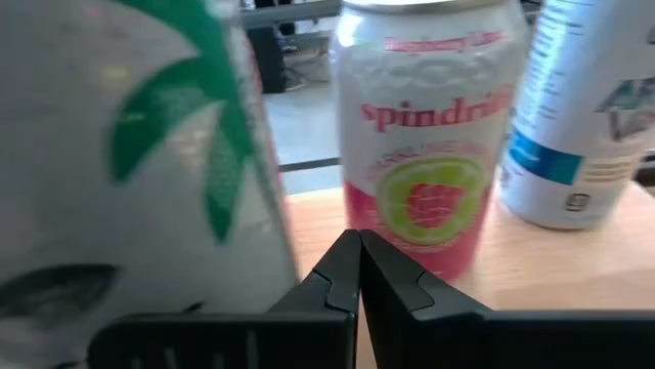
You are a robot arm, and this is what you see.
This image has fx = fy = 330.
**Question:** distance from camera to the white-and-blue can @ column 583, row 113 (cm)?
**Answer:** approx. 13.7 cm

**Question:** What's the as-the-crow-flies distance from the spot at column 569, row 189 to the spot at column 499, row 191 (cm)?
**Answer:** approx. 4.2 cm

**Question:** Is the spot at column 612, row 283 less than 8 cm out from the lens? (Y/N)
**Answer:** N

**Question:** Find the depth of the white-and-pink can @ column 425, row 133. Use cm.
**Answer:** approx. 10.1 cm

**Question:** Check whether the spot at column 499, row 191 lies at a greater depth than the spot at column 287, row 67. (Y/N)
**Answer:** N

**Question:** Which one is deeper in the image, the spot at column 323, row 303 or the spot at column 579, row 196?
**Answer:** the spot at column 579, row 196

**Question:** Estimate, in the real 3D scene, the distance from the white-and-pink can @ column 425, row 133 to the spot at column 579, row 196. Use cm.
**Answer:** approx. 11.0 cm

